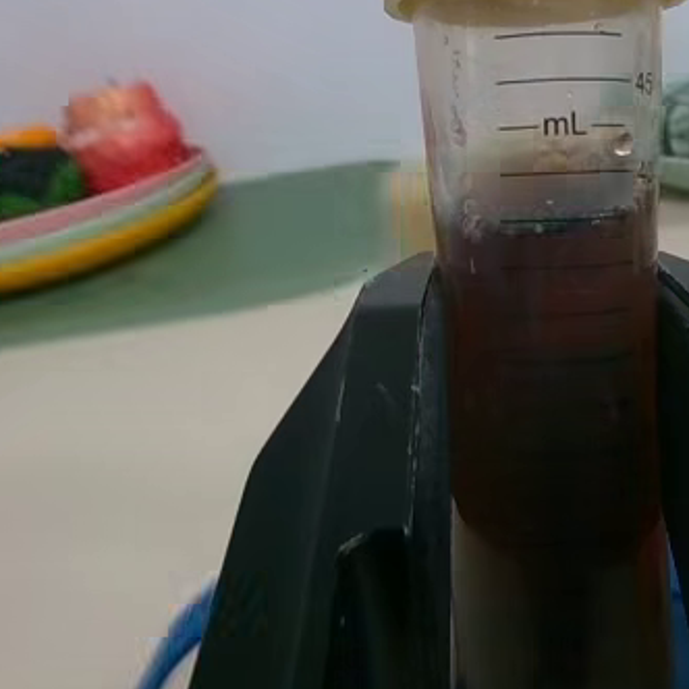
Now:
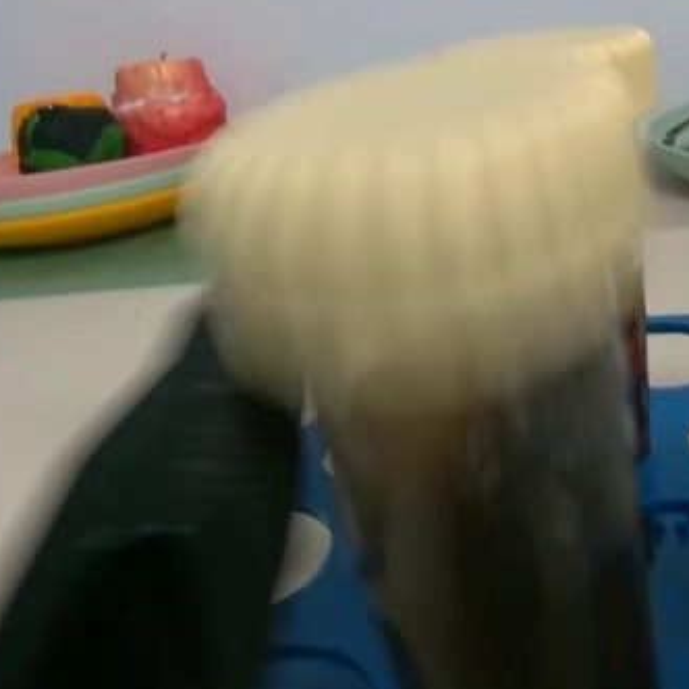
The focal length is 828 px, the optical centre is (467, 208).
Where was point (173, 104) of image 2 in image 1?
[126, 132]
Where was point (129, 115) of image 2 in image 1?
[83, 147]
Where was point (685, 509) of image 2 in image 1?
hidden
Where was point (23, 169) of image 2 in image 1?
out of view
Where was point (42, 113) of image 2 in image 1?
out of view
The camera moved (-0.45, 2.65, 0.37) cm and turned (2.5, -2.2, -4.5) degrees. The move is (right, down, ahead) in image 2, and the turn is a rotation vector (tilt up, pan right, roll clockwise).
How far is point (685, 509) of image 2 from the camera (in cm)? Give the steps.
Match in image 1: hidden, so can't triangulate
Depth by eye ~ 13.5 cm
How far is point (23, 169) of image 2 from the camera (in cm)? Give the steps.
Match in image 1: out of view, so can't triangulate
Depth by eye ~ 47.6 cm
